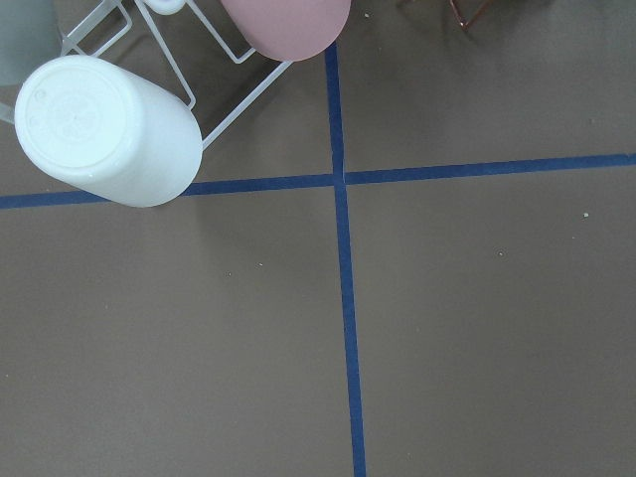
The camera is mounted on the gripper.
Q: Give the depth of the surface at (39, 380) relative to the camera. Use inches.
A: It's roughly 14.3 inches from the lens.
Q: What's the length of the vector from the surface at (373, 406) to the surface at (359, 62), in inches?
A: Around 10.8 inches, point to point.
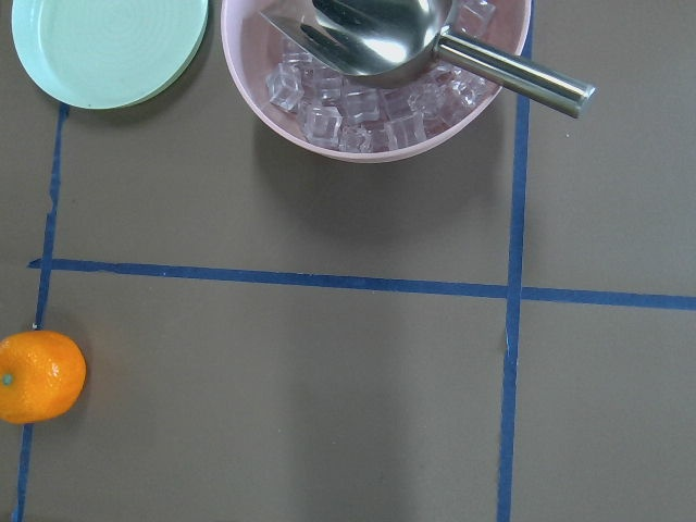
Q: Give the depth of the surface at (17, 352) relative to the camera. Use inches.
A: It's roughly 15.2 inches from the lens.
Q: What's the length of the vector from the surface at (249, 271) to the surface at (17, 352), in inches?
A: Around 7.3 inches, point to point.
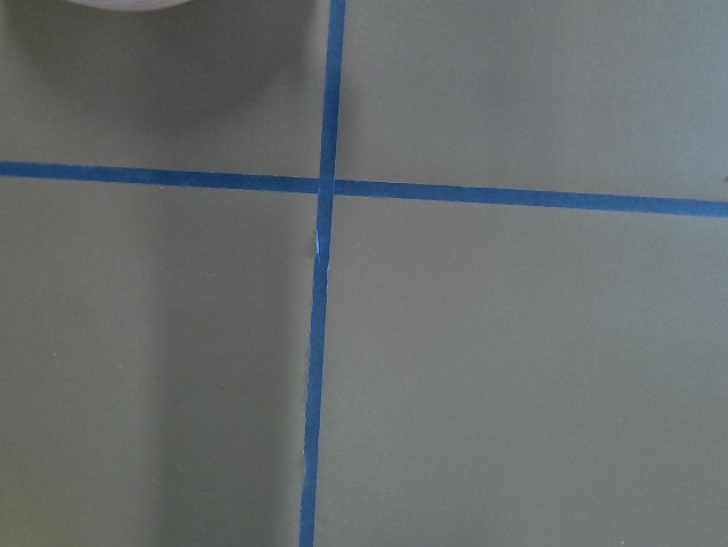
Q: Give the depth of the surface at (402, 505) relative to the camera. Use inches.
A: It's roughly 14.0 inches from the lens.
Q: What's the length of the vector from the surface at (150, 483) to the surface at (522, 394), in inches?
A: Around 10.2 inches, point to point.
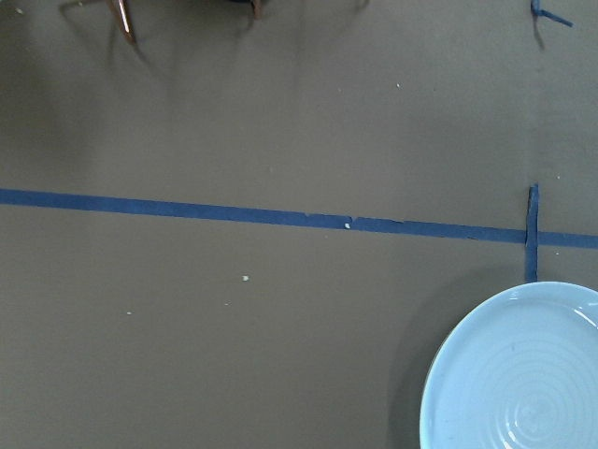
Q: Give the depth of the surface at (435, 169) relative to the camera. Use inches.
A: It's roughly 12.3 inches from the lens.
Q: What's the length of the vector from the surface at (142, 340) to the surface at (435, 169), in inches?
A: Around 9.1 inches, point to point.
